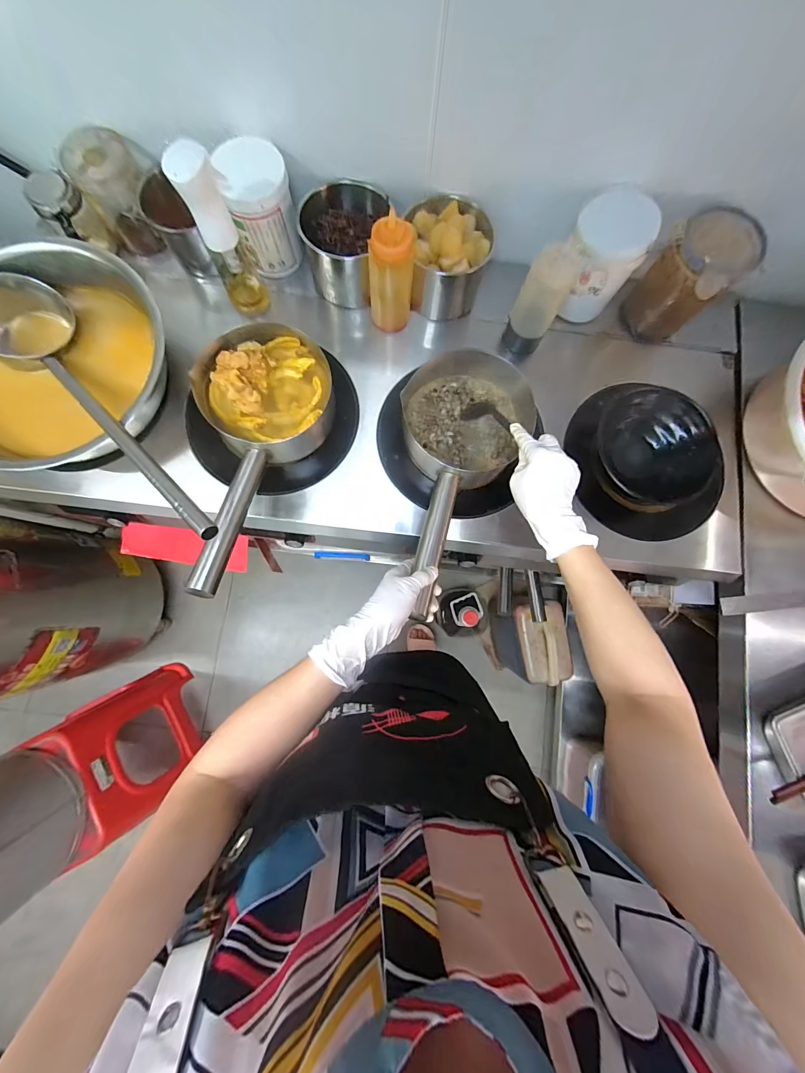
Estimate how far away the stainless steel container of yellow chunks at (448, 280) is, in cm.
63.2
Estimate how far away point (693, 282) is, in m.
0.567
